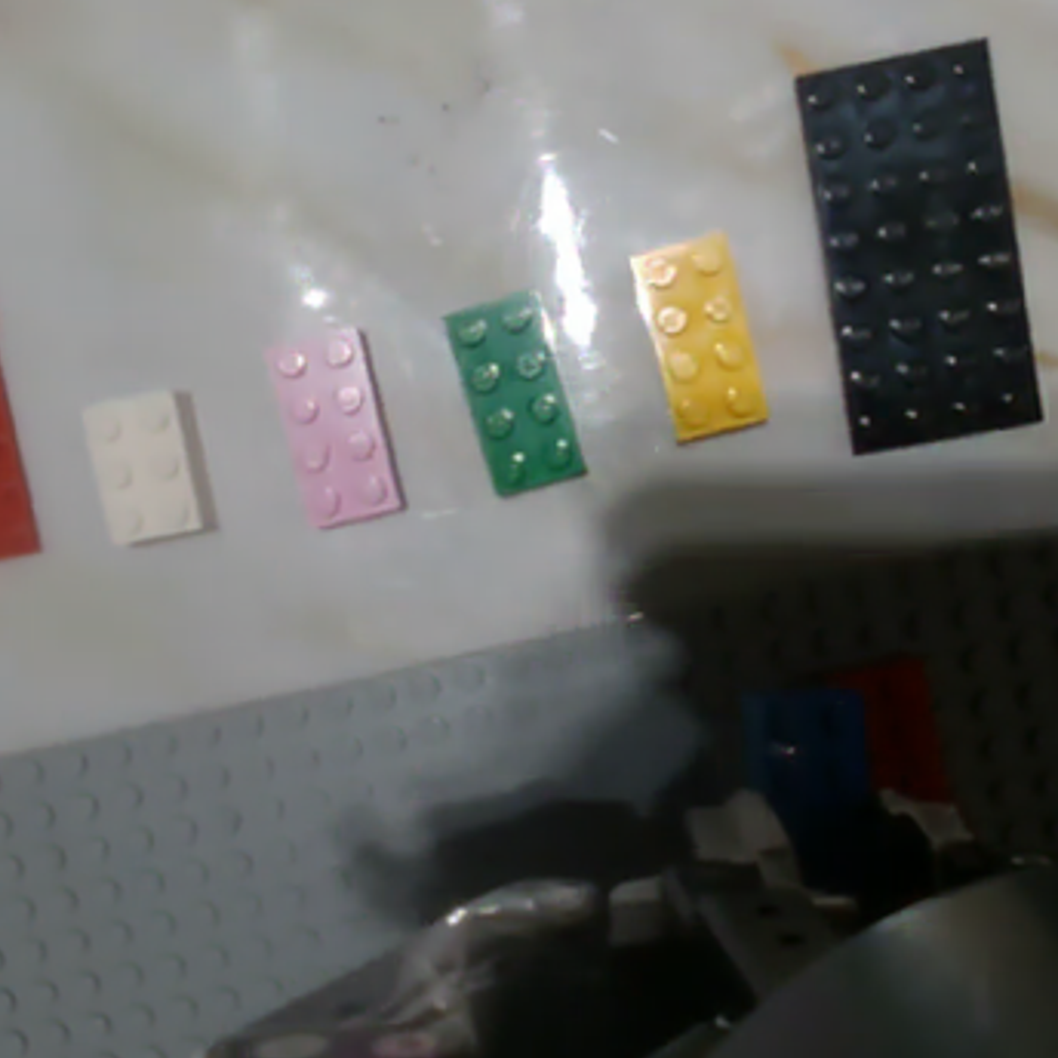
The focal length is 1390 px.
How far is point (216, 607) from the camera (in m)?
0.24
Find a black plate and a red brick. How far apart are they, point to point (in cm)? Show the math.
Black plate: at (921, 247), depth ≈ 23.4 cm
Red brick: at (899, 727), depth ≈ 23.3 cm
Difference in the image plane ≈ 8.1 cm
Depth difference = 23.4 - 23.3 = 0.1 cm
Total distance = √(difference in the image plane² + depth difference²) = √(8.1² + 0.1²) = 8.1 cm
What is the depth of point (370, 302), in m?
0.24
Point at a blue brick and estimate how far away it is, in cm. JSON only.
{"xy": [810, 742], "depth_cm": 21.0}
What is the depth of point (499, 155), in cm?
23.7
